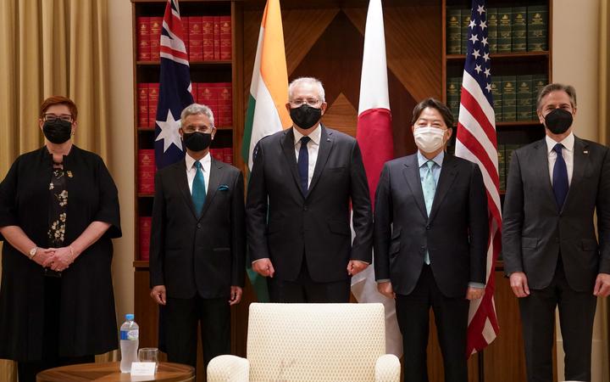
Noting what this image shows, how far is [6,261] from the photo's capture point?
153 inches

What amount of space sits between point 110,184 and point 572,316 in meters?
2.45

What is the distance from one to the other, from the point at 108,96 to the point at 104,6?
64 centimetres

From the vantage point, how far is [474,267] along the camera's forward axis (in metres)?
3.64

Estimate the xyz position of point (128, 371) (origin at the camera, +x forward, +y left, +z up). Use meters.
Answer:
(2.99, 0.70, -0.72)

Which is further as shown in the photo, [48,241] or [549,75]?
[549,75]

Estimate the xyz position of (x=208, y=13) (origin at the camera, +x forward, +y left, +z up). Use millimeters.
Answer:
(5289, 677, 1249)

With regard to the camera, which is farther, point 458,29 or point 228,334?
point 458,29

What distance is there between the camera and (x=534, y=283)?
11.9 ft

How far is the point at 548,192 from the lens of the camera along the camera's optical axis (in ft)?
11.9

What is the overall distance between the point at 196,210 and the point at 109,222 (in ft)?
1.56

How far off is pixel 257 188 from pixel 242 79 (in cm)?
171

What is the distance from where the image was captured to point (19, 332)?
3758 mm

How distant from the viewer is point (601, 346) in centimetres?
503

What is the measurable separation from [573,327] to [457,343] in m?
0.56

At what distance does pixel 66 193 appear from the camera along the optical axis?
3.88 metres

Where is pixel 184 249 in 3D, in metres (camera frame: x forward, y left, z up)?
(3.83, 0.62, -0.30)

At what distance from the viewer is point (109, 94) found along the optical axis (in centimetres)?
542

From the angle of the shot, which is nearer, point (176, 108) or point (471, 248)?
point (471, 248)

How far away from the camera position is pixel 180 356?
12.5 ft

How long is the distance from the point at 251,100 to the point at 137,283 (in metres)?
1.43
